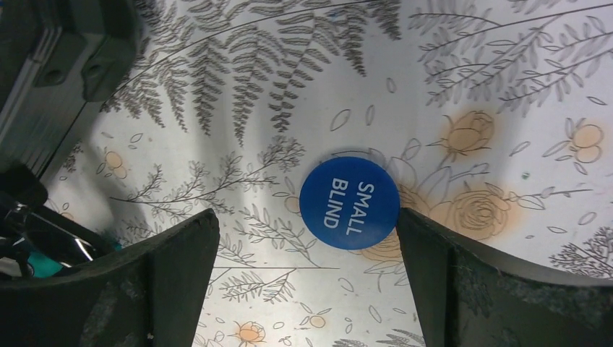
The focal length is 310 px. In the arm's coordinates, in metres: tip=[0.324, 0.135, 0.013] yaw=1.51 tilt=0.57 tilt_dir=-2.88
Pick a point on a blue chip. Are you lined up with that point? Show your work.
Blue chip: at (350, 198)
Going straight down, the gripper lands at: (310, 210)
Error right in the image ≈ 0.020 m
Error up in the image ≈ 0.007 m
Image right, in the arm's axes = (cos(yaw), sin(yaw)) = (cos(1.51), sin(1.51)) = (0.061, 0.998)
Image up, in the arm's axes = (-sin(yaw), cos(yaw)) = (-0.998, 0.061)
Move = error right · image right + error up · image up = 0.020 · (0.061, 0.998) + 0.007 · (-0.998, 0.061) = (-0.006, 0.020) m
Target = tip + move = (0.324, 0.135) + (-0.006, 0.020) = (0.318, 0.155) m
Length of the move = √((-0.006)² + 0.020²) = 0.021 m
Lined up (within 0.02 m)? 0.021 ≥ 0.02, so no
